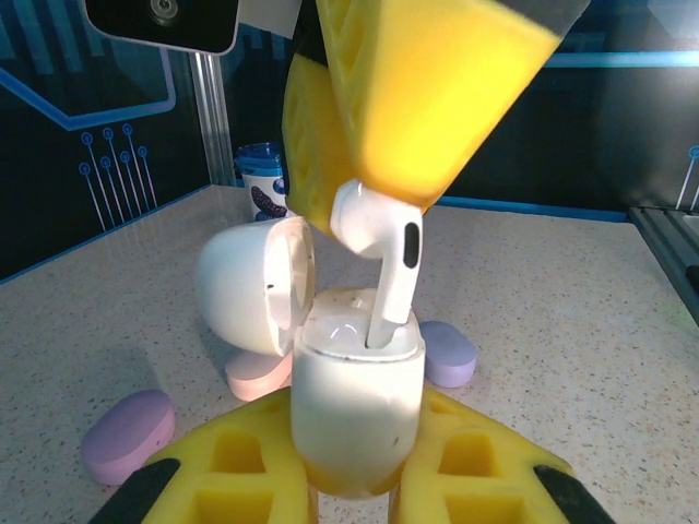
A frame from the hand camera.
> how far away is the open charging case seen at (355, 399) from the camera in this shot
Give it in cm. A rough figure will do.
Depth: 6 cm.
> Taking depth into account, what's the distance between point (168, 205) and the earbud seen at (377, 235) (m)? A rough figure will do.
Around 0.75 m.
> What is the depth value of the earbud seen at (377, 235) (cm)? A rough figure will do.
It's roughly 7 cm from the lens.
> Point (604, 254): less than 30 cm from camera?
no
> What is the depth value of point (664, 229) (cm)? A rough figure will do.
About 56 cm from the camera.
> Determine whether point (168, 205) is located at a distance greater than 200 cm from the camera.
no
